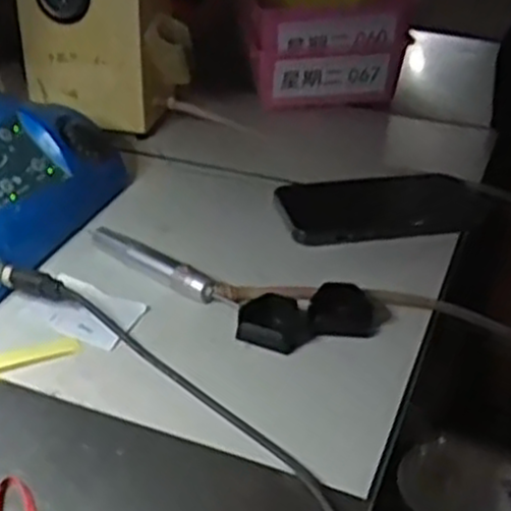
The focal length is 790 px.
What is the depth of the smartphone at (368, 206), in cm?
60.6
